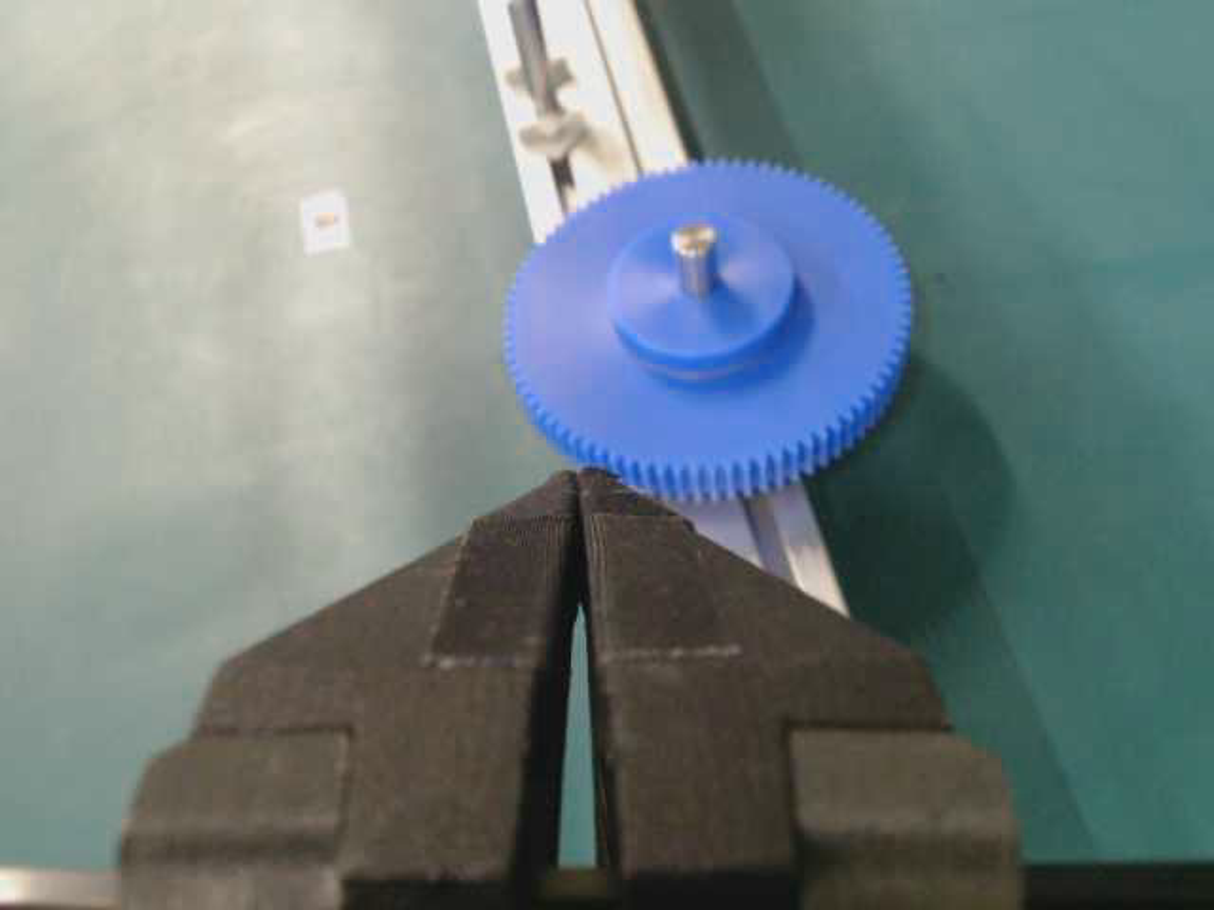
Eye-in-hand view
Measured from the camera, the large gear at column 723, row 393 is 14 inches away.
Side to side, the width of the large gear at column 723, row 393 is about 5 inches.
